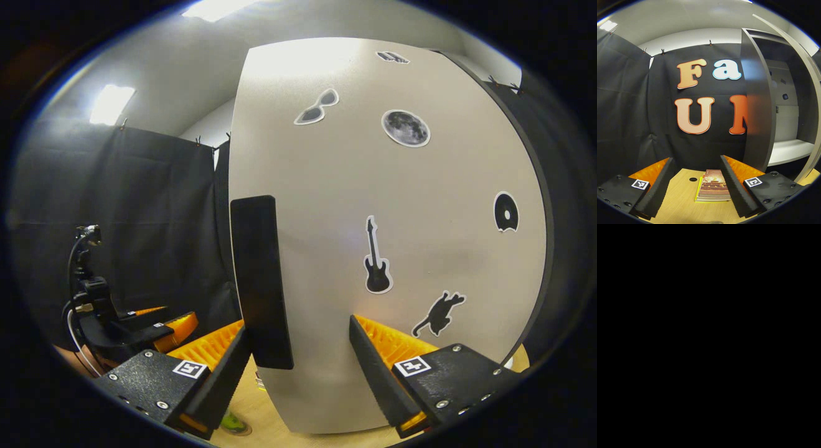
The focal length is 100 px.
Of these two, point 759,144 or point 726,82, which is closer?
point 759,144

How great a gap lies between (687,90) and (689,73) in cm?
18.4

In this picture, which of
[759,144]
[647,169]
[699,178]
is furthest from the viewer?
[699,178]

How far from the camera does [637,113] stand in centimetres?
65.3

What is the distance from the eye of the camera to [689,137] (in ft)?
2.426

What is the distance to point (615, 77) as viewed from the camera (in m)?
0.435

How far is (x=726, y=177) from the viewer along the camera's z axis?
9.7 cm

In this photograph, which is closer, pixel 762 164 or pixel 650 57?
pixel 762 164

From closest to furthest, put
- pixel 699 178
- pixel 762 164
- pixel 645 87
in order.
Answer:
pixel 762 164 < pixel 699 178 < pixel 645 87

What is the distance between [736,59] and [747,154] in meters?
0.839

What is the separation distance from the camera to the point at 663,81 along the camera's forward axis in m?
0.812

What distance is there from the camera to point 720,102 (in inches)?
28.05

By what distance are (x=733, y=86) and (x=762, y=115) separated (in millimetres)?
450

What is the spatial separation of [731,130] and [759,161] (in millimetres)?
384

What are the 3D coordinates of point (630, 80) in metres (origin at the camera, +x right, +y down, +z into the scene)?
(-0.632, -0.306, 0.594)

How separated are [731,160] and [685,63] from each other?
947 mm

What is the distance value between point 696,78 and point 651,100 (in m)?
0.463

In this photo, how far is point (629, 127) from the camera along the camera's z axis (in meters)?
0.565

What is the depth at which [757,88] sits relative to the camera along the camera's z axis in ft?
1.235

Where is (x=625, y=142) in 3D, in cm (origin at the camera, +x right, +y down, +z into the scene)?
(-58.7, 25.5, 49.6)

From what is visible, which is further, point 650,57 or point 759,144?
point 650,57

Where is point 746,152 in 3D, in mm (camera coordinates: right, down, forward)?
(240, 281, 543)

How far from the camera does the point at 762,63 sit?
25.8 cm
